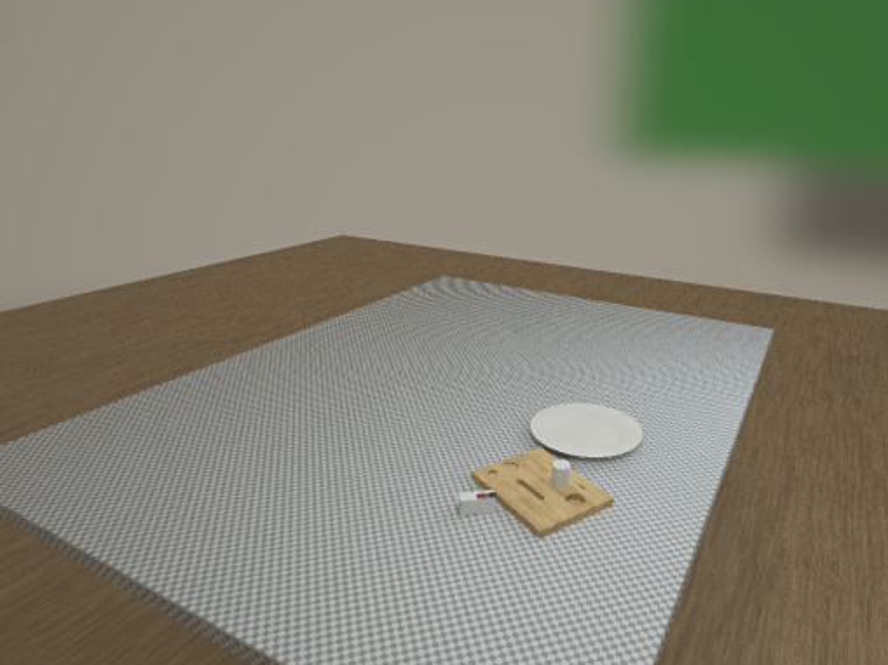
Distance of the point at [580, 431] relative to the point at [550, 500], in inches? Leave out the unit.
10.0

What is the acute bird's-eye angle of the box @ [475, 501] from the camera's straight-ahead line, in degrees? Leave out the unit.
85

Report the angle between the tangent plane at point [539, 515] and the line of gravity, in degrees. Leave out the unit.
89

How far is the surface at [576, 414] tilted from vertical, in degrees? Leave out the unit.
79

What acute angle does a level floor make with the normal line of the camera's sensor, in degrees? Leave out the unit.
20

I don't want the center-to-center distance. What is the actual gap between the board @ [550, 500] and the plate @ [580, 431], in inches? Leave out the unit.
0.4

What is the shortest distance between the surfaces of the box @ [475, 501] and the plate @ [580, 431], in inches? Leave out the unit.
7.3

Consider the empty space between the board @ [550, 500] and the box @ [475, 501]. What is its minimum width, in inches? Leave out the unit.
0.4

